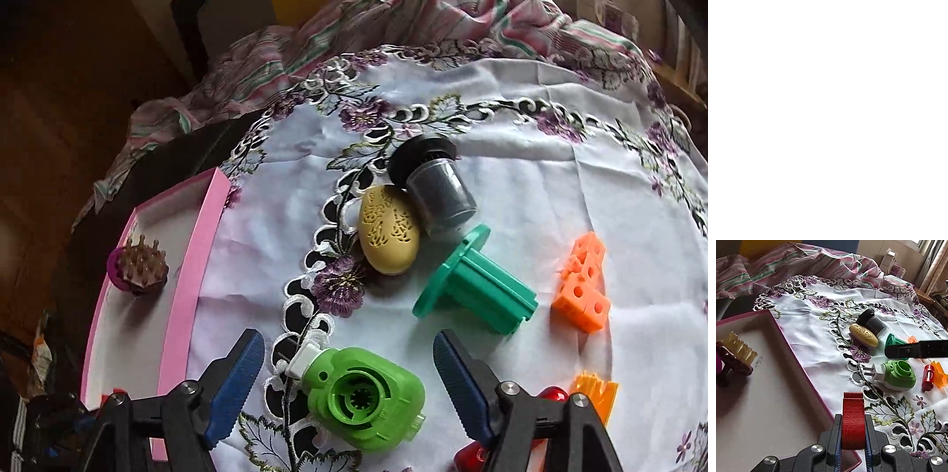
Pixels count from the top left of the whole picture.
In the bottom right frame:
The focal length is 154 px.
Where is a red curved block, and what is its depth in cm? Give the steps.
Pixel: (852, 421)
Edges: (842, 421), (865, 421)
Size in pixels = 865 - 842 = 23 px
Actual size ≈ 1.6 cm
Depth = focal length * actual size / size in pixels = 154 * 1.6 / 23 = 10.7 cm
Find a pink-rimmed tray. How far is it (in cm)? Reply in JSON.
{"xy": [765, 403], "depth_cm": 16.4}
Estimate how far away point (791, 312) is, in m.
0.312
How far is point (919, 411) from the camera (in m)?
0.240
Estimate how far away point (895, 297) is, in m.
0.580
